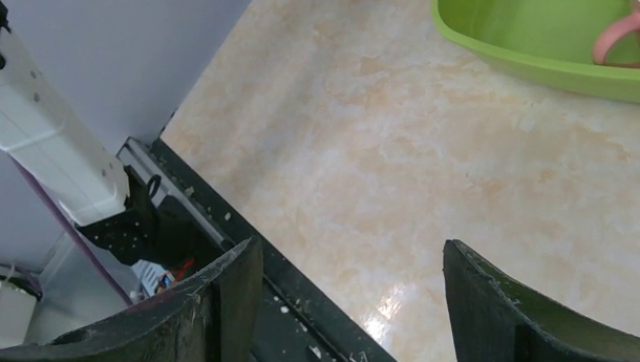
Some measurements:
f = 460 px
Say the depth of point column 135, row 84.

80.2 cm from the camera.

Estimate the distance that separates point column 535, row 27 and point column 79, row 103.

About 68.2 cm apart.

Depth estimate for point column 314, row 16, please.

Looks like 65.7 cm.

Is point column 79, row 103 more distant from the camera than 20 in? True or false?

True

